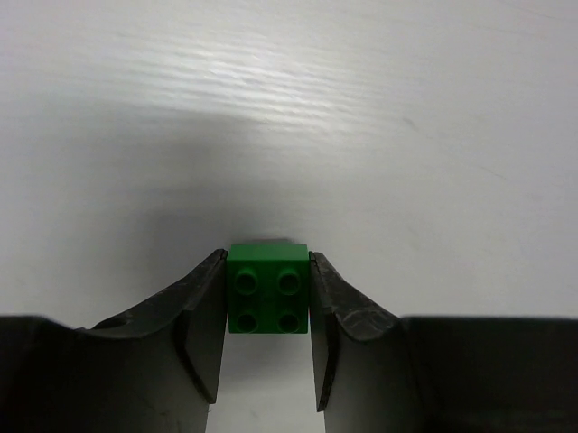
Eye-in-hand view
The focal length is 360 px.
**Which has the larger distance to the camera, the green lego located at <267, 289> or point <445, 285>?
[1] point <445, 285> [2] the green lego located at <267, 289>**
[1] point <445, 285>

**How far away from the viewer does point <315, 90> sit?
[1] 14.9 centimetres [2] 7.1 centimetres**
[1] 14.9 centimetres

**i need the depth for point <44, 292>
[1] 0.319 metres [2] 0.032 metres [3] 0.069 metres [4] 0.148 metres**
[4] 0.148 metres

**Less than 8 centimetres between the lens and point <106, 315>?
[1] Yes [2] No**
[2] No

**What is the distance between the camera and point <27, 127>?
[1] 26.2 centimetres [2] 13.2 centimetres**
[2] 13.2 centimetres

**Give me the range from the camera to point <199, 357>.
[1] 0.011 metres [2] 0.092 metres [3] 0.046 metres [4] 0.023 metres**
[2] 0.092 metres

